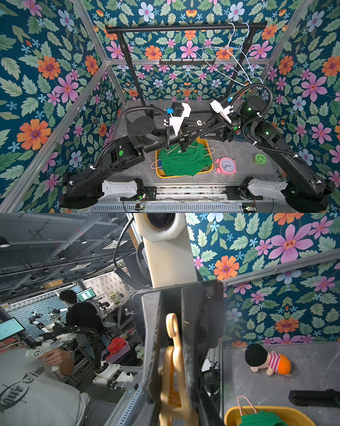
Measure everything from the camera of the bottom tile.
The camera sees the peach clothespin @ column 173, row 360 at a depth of 80 millimetres.
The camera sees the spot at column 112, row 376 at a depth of 908 millimetres.
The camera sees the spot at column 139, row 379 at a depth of 822 millimetres.
